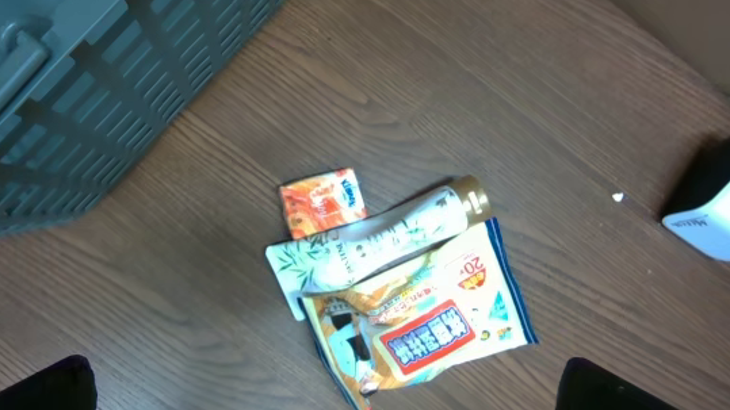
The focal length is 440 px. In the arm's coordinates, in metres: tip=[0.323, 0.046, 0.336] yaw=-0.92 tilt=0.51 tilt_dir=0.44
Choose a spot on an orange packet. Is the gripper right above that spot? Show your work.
Orange packet: at (323, 199)
Going straight down, the gripper lands at: (279, 275)
Error right in the picture ≈ 0.040 m
Error up in the picture ≈ 0.073 m
Picture right, in the arm's axes = (cos(yaw), sin(yaw)) = (cos(-0.92), sin(-0.92)) = (0.606, -0.796)
Picture up, in the arm's axes = (-sin(yaw), cos(yaw)) = (0.796, 0.606)
Move = error right * picture right + error up * picture up = 0.040 * (0.606, -0.796) + 0.073 * (0.796, 0.606) = (0.082, 0.012) m
Goal = tip + move = (0.323, 0.046) + (0.082, 0.012) = (0.405, 0.058) m
Length of the move = sqrt(0.082^2 + 0.012^2) = 0.083 m
Lined up (within 0.02 m)? 0.083 >= 0.02, so no
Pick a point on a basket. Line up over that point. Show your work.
Basket: at (22, 129)
Going straight down, the gripper lands at: (279, 275)
Error right in the picture ≈ -0.131 m
Error up in the picture ≈ 0.085 m
Picture right, in the arm's axes = (cos(yaw), sin(yaw)) = (cos(-0.92), sin(-0.92)) = (0.606, -0.796)
Picture up, in the arm's axes = (-sin(yaw), cos(yaw)) = (0.796, 0.606)
Move = error right * picture right + error up * picture up = -0.131 * (0.606, -0.796) + 0.085 * (0.796, 0.606) = (-0.012, 0.156) m
Goal = tip + move = (0.323, 0.046) + (-0.012, 0.156) = (0.311, 0.202) m
Length of the move = sqrt((-0.012)^2 + 0.156^2) = 0.156 m
Already lined up (within 0.02 m)? 0.156 >= 0.02, so no
